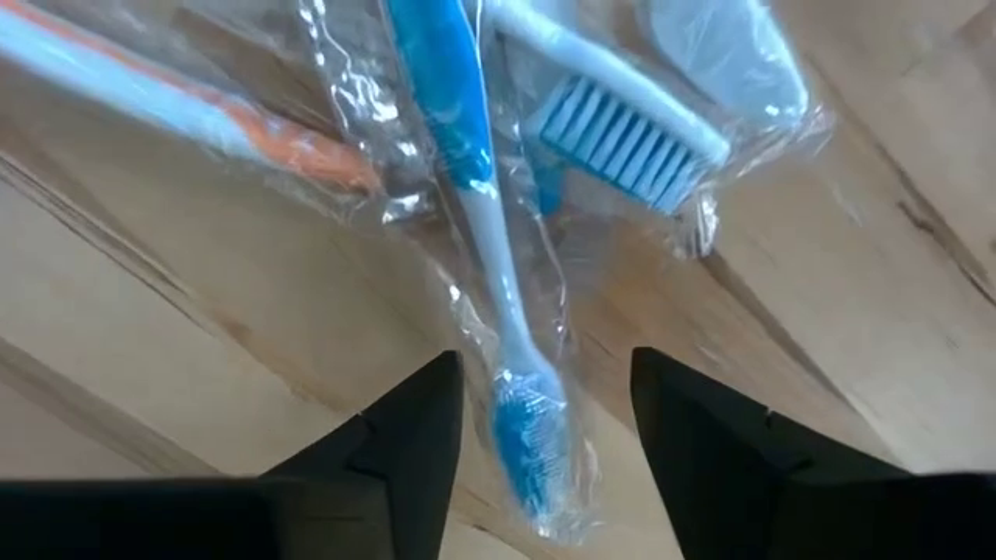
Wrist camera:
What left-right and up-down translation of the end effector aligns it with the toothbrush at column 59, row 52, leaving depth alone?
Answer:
left by 0.084m, then up by 0.062m
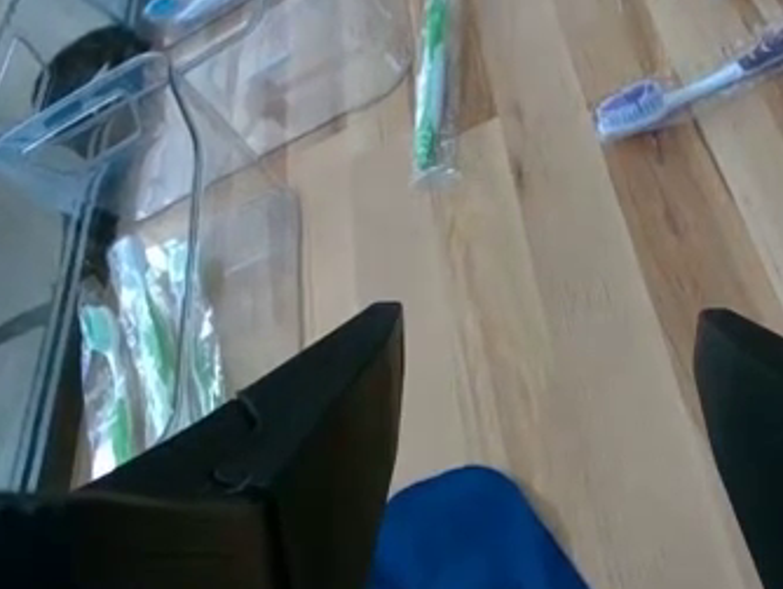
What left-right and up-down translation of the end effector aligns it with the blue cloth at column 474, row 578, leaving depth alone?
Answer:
left by 0.015m, then down by 0.154m
